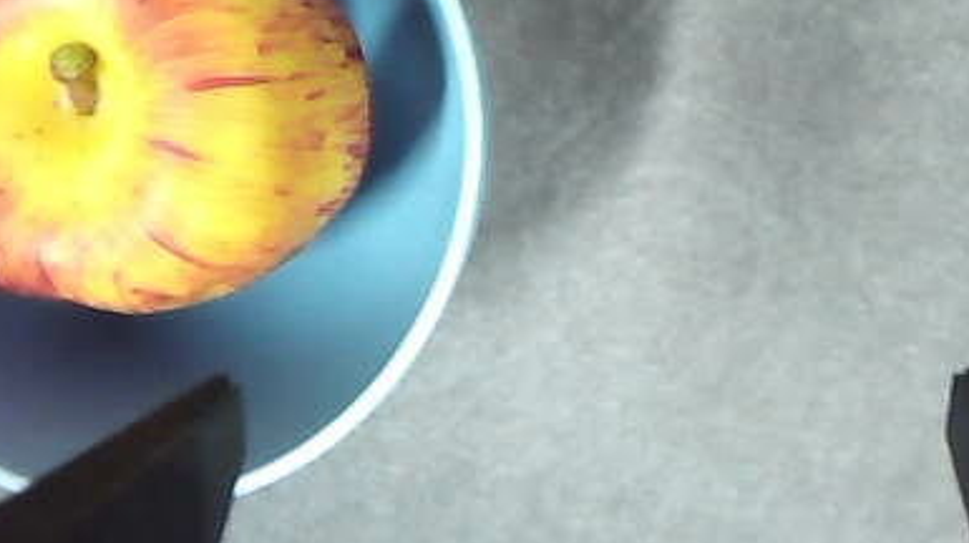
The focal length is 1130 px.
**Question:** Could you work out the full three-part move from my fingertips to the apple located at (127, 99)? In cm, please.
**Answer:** 7.3 cm to the left, 1.4 cm up and 6.2 cm forward

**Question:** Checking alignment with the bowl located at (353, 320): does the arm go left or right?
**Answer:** left

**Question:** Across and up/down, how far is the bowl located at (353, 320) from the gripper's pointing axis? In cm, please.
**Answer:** 4.5 cm to the left and 3.4 cm down

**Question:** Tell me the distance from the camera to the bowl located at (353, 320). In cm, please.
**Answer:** roughly 20.8 cm

